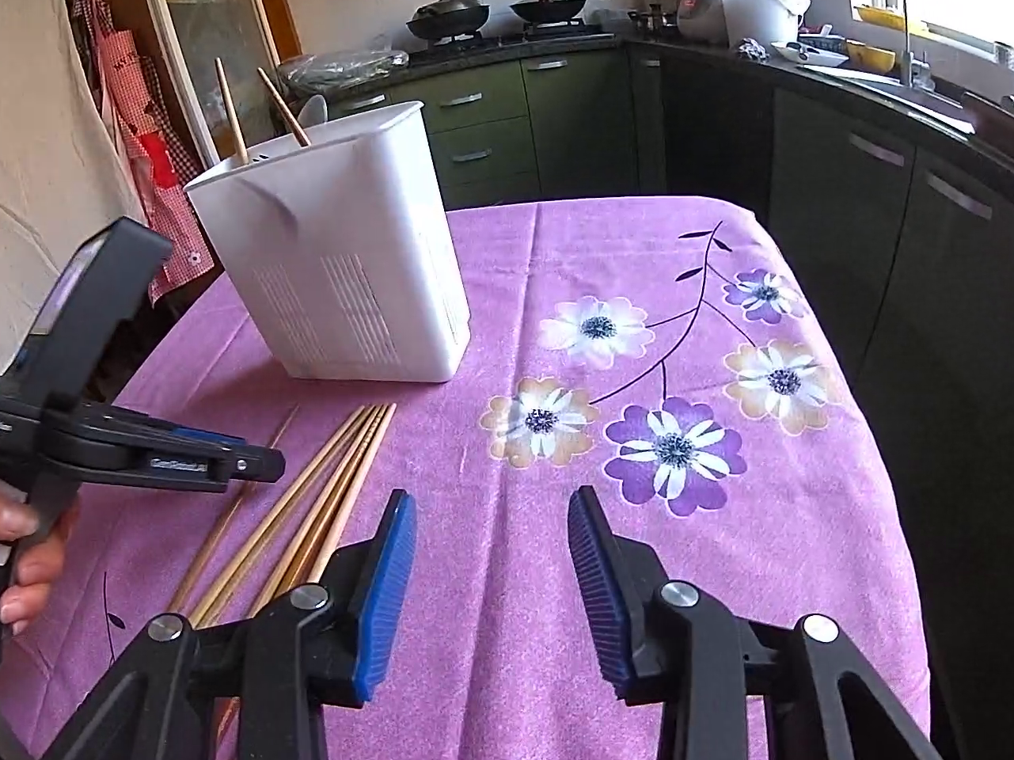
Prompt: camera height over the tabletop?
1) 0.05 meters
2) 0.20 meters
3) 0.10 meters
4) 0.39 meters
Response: 2

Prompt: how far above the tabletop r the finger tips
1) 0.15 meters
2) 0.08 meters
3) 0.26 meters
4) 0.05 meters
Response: 2

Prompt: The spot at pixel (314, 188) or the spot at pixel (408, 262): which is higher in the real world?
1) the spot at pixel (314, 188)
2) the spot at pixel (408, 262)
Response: 1

